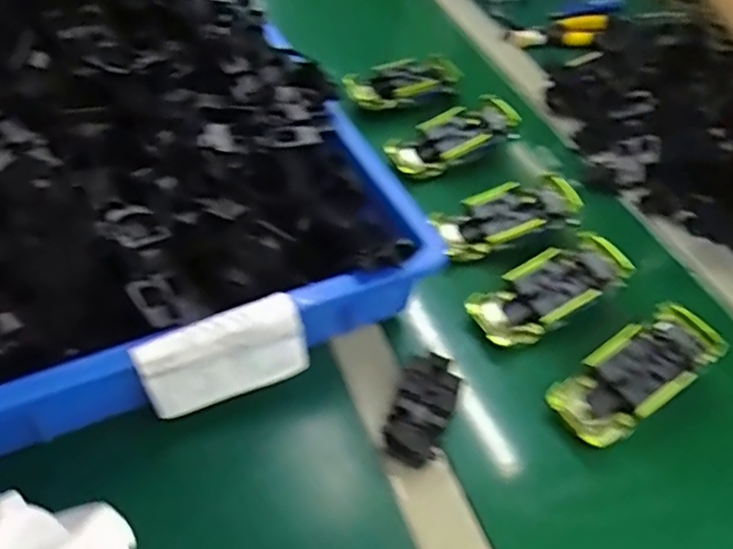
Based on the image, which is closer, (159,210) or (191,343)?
(191,343)

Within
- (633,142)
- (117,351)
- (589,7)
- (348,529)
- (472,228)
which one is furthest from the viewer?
(589,7)

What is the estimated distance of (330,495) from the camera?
0.73m

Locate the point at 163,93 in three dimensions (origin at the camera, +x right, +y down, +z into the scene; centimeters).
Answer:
(-14.8, -13.2, 46.0)

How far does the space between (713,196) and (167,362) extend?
536 mm

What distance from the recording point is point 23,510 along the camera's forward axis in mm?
286

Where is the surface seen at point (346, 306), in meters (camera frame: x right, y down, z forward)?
(-0.014, 0.023, 0.440)

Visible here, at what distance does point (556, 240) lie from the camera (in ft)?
1.84

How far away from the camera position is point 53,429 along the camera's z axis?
0.40 metres

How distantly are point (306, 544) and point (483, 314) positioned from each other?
386mm

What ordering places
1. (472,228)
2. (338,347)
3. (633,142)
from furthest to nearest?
(633,142), (472,228), (338,347)

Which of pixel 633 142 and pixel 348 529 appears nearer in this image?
pixel 633 142

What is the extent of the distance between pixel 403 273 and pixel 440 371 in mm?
82

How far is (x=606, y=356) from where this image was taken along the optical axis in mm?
474

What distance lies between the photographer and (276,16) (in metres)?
1.48

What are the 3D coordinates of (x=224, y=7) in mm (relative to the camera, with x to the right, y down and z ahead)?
(-117, -220, 521)

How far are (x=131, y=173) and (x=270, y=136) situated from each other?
0.10 metres

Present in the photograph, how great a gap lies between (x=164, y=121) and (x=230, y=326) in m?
0.17

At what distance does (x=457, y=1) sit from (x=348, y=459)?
66.9 centimetres

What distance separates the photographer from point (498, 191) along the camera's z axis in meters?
0.59

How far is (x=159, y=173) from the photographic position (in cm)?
45.2

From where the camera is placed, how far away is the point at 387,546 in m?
0.73

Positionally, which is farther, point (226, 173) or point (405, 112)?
point (405, 112)
